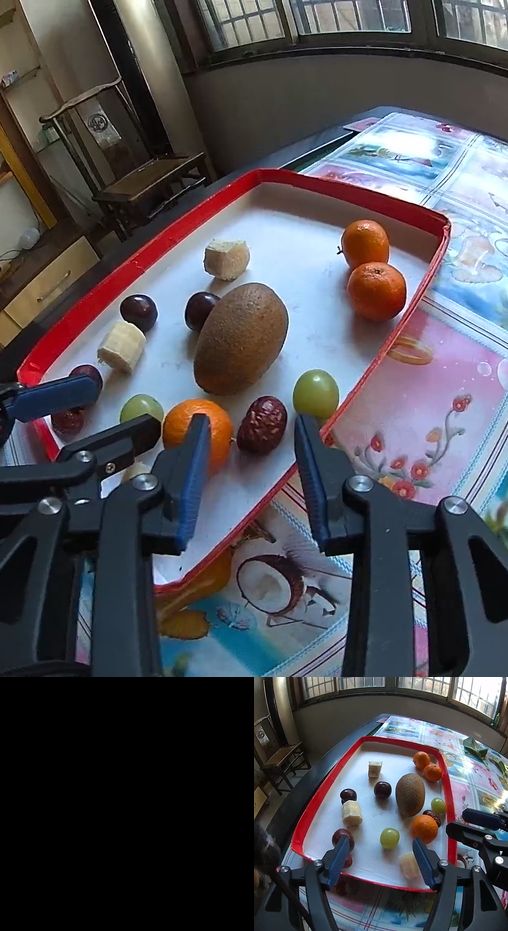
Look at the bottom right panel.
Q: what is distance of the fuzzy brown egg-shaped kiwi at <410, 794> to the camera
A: 149 mm
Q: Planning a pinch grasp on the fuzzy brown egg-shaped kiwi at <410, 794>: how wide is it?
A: 40 mm
